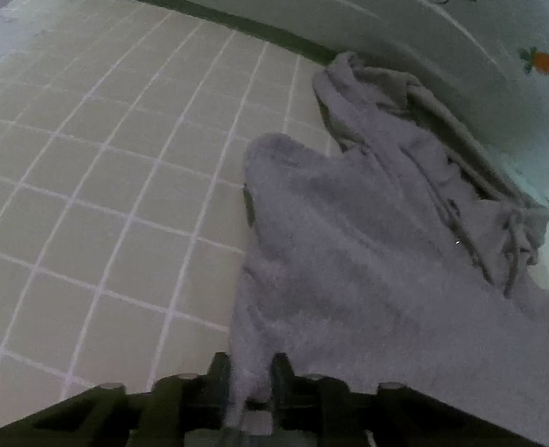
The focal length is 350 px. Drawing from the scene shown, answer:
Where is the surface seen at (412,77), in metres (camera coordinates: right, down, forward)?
(0.143, -0.154, 0.326)

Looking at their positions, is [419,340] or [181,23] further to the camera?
[181,23]

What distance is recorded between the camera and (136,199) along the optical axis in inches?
8.06

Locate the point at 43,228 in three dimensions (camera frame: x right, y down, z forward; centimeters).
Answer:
(-13.3, -0.1, 17.3)

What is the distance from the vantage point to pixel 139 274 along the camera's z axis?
0.590 ft

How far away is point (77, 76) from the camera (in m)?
0.25

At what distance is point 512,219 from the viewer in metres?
0.29

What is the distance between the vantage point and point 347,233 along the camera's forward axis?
22.1 centimetres

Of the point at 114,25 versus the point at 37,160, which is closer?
the point at 37,160

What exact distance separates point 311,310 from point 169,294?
7.7 cm

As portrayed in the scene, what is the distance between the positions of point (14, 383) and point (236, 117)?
0.24m

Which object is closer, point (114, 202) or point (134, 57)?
point (114, 202)

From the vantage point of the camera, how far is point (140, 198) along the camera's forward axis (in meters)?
0.21

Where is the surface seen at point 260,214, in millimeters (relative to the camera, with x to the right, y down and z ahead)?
(-8, -5, 208)

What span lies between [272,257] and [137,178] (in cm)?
10.1

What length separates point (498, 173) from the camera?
12.63 inches

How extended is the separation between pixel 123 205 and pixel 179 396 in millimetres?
149

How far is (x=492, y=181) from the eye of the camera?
31.8 centimetres

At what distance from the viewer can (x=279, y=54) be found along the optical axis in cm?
35.2

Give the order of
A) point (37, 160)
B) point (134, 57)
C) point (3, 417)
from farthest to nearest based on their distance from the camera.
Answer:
1. point (134, 57)
2. point (37, 160)
3. point (3, 417)

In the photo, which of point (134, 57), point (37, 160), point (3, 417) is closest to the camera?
point (3, 417)

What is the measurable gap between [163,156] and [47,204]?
8.4 centimetres

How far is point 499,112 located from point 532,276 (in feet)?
0.61
